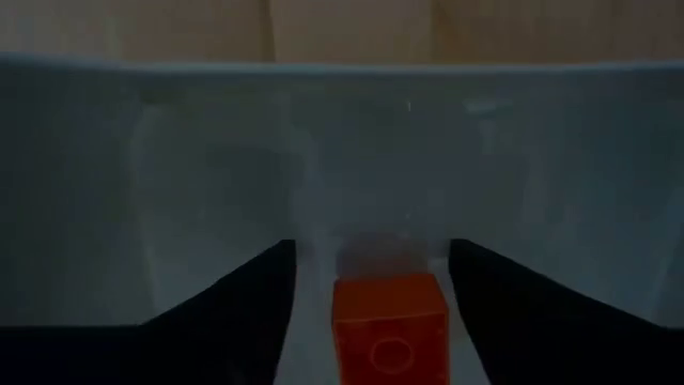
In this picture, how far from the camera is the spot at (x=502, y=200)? Roughly 11.7 cm.
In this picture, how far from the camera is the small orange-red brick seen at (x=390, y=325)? Roughly 9.9 cm.
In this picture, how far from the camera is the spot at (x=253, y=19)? Roughly 10.3 cm.
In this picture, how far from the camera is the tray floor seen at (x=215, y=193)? Roughly 11.8 cm.
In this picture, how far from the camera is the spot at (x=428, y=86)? Roughly 10.8 cm.
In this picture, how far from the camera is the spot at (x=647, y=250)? Roughly 12.5 cm.
